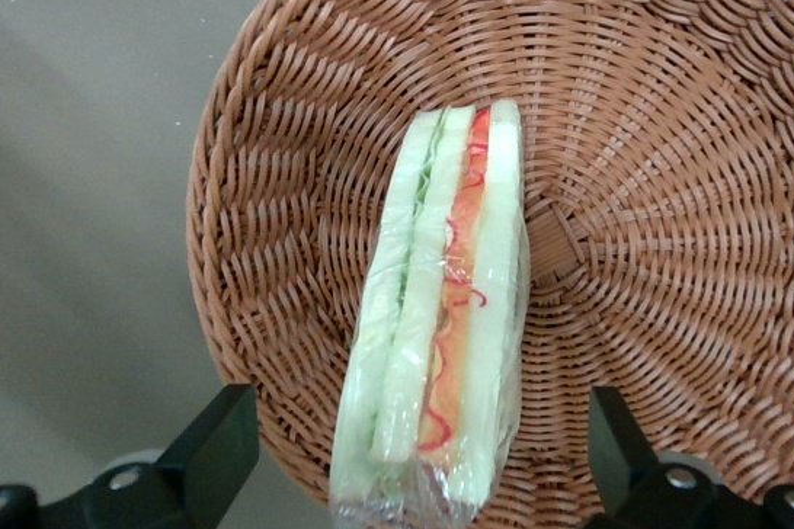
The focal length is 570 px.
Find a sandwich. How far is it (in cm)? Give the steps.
Pixel: (431, 330)
Endpoints: (360, 308), (521, 342)
Size in pixels = sqrt((521 - 360)^2 + (342 - 308)^2) = 165 px
Real size: about 5.5 cm
Distance = focal length * real size / size in pixels = 570 * 5.5 / 165 = 19.0 cm
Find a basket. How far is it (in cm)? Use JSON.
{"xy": [729, 147], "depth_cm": 23.8}
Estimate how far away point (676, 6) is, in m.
0.23
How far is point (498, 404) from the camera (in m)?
0.17
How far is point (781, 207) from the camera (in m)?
0.24
